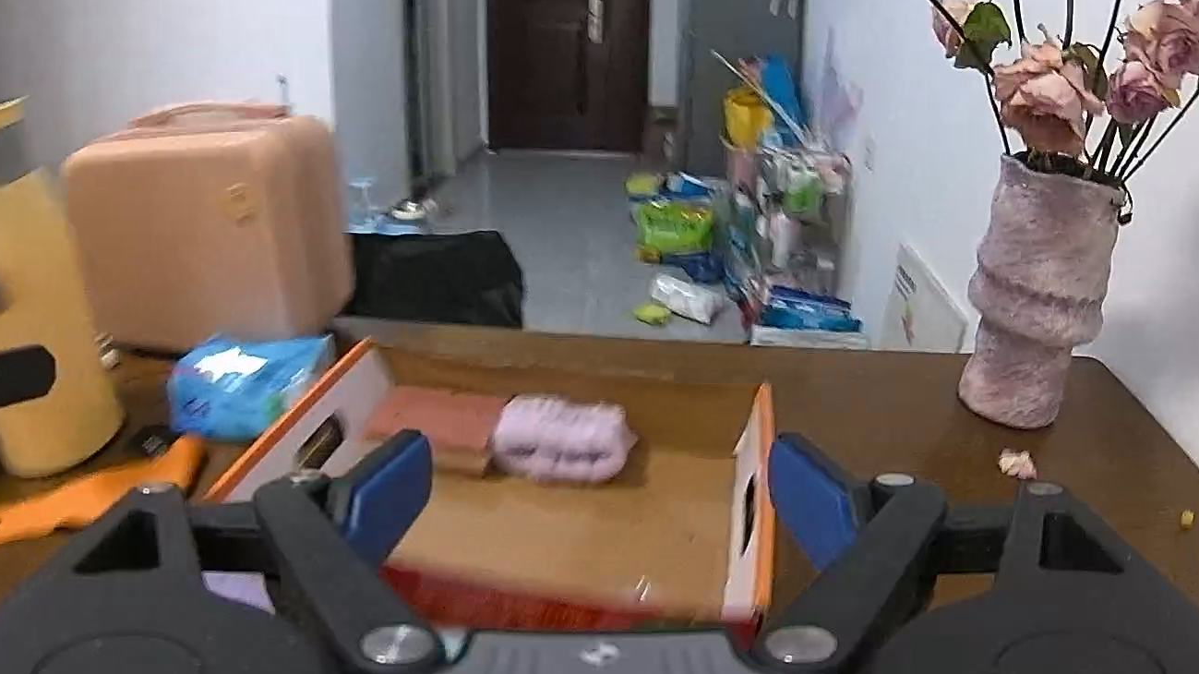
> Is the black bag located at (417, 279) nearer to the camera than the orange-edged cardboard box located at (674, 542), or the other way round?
The orange-edged cardboard box
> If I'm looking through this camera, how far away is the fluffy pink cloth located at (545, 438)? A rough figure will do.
~49 centimetres
